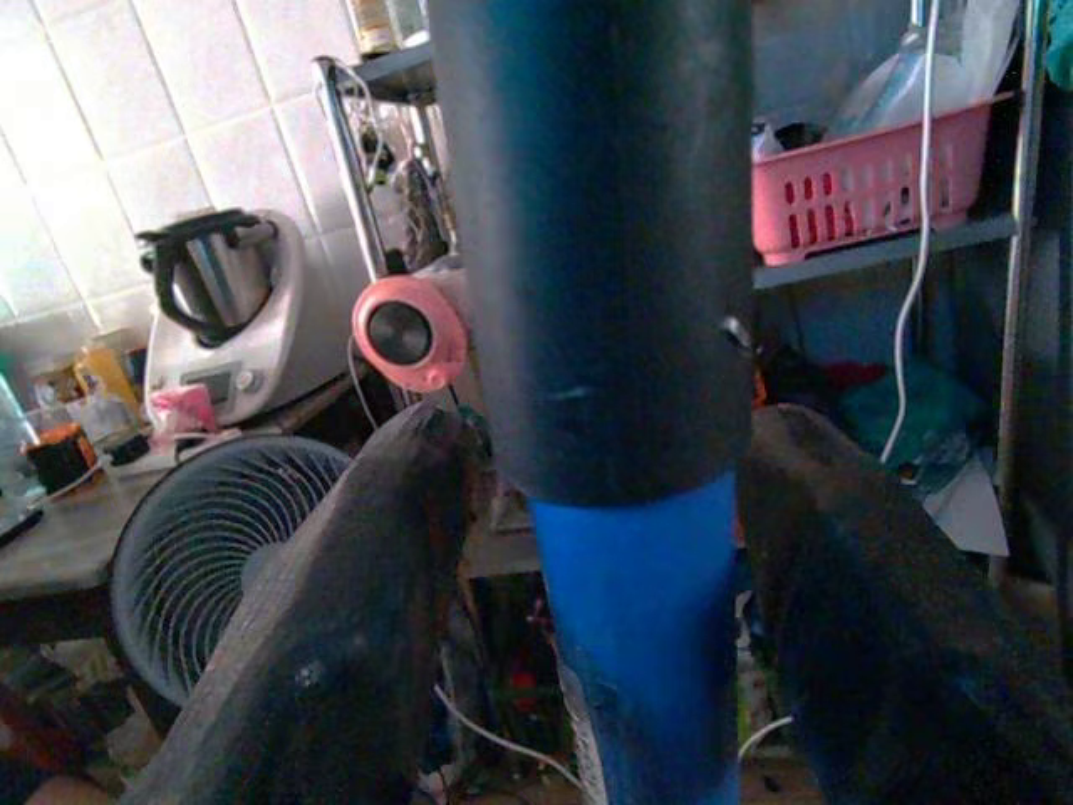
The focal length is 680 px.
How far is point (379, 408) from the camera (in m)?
1.307
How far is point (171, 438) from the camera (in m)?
1.024
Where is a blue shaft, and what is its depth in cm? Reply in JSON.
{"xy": [639, 574], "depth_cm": 6.8}
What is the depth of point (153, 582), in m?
0.593
